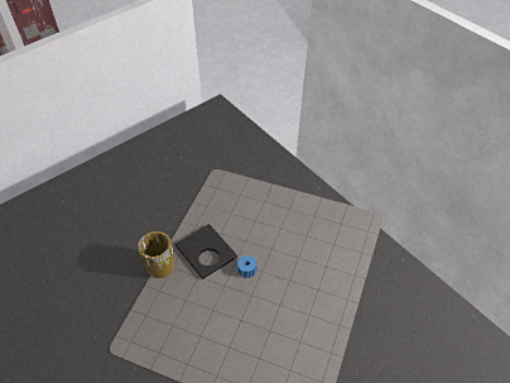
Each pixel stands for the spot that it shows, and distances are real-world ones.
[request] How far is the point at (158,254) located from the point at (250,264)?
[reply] ~0.16m.
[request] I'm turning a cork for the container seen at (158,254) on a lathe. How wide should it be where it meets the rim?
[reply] ~0.05m.
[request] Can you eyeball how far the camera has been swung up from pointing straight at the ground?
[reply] ~41 degrees.
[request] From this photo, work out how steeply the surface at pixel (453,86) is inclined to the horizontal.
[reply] ~90 degrees.
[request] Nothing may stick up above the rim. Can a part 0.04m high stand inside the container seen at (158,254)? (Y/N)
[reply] Y.
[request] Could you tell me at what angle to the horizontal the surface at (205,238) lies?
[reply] ~0 degrees.
